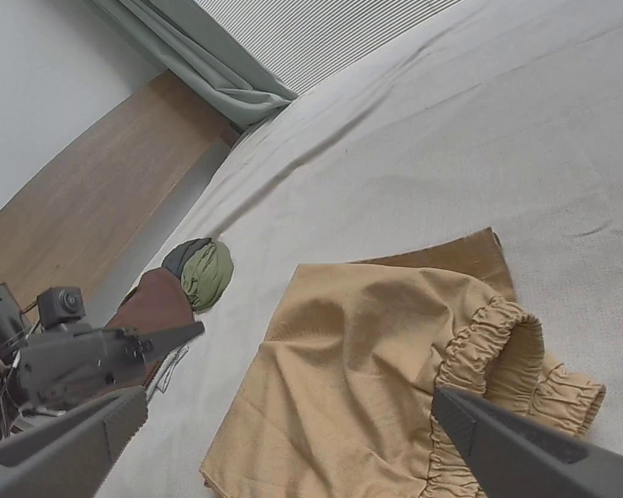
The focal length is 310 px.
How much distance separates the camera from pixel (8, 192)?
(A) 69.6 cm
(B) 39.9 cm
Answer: (A) 69.6 cm
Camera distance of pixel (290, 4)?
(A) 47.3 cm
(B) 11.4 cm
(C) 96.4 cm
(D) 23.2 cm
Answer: (C) 96.4 cm
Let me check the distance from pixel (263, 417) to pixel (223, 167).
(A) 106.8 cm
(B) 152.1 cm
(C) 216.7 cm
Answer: (A) 106.8 cm
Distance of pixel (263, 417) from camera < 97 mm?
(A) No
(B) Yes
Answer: (A) No
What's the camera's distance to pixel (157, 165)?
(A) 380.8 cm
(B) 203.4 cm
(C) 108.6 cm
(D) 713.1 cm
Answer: (C) 108.6 cm
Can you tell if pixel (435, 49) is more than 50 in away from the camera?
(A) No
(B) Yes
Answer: (A) No
